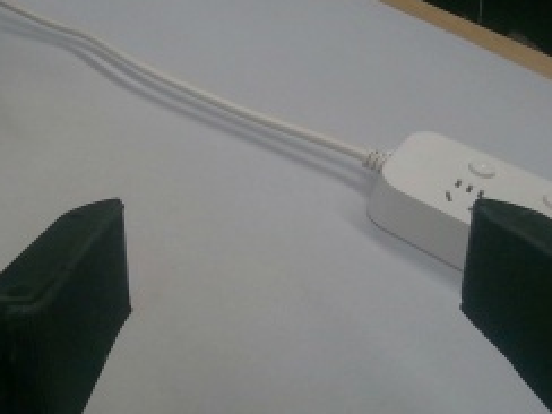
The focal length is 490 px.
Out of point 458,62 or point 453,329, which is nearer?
point 453,329

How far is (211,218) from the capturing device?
0.28 m

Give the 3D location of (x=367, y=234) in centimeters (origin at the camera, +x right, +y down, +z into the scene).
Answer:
(5.1, 1.5, 28.4)

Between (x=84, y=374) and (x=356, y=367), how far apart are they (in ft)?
0.55

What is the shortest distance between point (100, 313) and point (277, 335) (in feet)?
0.51

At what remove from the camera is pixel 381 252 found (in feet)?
0.90

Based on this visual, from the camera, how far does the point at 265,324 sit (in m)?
0.23

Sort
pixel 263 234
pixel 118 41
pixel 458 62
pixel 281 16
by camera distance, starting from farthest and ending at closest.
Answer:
1. pixel 281 16
2. pixel 458 62
3. pixel 118 41
4. pixel 263 234

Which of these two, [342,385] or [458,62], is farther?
[458,62]

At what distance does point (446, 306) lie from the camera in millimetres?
254

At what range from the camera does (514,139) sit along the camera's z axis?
0.38 metres

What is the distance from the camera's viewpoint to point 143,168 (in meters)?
0.30

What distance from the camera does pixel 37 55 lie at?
37.8cm

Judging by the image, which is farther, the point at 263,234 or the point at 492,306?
the point at 263,234

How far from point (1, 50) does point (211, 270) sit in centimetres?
27.4

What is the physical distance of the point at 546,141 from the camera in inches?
14.94

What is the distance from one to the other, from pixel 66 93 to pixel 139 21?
0.443ft

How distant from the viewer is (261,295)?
0.24 metres

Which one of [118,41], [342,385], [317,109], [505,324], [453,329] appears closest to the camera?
[505,324]

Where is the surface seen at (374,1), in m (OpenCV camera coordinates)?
(0.108, -0.228, 0.547)

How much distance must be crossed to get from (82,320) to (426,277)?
221mm

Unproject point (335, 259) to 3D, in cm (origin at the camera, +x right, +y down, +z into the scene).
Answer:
(3.1, 2.8, 26.7)

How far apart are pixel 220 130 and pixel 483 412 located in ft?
0.74
